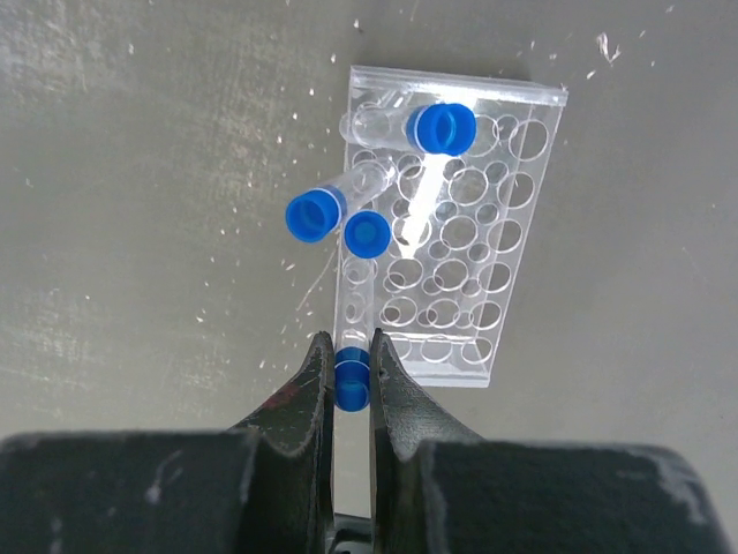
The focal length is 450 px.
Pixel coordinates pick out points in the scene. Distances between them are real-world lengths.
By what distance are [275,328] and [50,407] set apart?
0.14 m

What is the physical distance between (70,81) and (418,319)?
0.599 ft

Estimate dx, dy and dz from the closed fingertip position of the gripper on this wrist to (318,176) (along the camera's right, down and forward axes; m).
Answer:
(-0.018, -0.066, 0.051)

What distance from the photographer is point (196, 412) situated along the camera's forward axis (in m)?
0.26

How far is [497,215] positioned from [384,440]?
0.532 ft

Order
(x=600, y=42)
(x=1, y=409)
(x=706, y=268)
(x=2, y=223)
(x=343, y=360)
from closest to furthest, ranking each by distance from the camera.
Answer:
(x=343, y=360) → (x=600, y=42) → (x=2, y=223) → (x=706, y=268) → (x=1, y=409)

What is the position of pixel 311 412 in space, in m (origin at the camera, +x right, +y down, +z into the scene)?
(-0.011, 0.025, 0.085)

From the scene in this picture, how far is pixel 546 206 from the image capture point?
211mm

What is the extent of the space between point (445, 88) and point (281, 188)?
0.267 feet

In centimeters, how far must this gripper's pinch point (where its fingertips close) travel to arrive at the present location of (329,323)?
9.1

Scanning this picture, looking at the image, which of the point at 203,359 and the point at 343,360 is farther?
the point at 203,359

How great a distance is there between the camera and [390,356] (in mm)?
120

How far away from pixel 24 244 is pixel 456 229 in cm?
20.2

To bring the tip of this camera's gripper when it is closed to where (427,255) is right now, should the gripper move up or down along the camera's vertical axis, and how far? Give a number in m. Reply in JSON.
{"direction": "up", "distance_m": 0.032}

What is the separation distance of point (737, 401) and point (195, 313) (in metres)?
0.33

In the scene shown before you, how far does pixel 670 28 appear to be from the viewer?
177 millimetres

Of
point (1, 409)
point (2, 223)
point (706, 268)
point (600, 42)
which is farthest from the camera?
point (1, 409)

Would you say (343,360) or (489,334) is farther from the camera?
(489,334)

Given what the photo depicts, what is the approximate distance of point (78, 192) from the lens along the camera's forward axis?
0.651ft

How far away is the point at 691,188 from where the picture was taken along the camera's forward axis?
0.21 metres

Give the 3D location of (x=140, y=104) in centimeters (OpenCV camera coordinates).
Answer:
(-9.3, -7.2, 18.2)

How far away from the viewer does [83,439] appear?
0.111ft

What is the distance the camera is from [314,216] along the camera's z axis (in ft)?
0.38

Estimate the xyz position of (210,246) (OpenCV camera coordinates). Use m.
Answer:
(-0.075, -0.016, 0.214)

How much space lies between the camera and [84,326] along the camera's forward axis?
0.23 metres

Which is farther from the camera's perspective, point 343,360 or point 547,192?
point 547,192

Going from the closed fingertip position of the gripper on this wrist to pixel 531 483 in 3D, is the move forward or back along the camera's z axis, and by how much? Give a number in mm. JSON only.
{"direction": "back", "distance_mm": 117}
